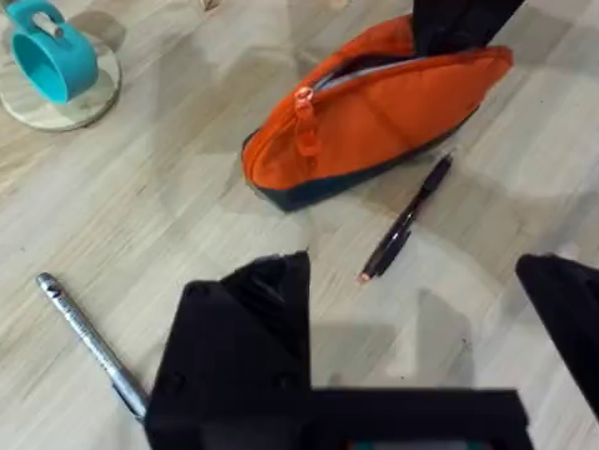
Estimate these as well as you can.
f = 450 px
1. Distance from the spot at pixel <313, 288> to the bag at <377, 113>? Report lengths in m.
0.144 m
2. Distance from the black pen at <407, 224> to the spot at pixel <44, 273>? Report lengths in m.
0.291 m
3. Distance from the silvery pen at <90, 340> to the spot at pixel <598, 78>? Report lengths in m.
0.515 m
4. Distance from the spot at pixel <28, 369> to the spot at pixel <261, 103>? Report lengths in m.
0.283 m
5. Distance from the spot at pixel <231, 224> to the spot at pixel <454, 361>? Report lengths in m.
0.210 m
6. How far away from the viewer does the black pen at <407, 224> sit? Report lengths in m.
0.380 m
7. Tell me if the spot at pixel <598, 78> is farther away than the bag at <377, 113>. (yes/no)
Yes
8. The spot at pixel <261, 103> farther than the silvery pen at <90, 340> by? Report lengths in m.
0.075 m
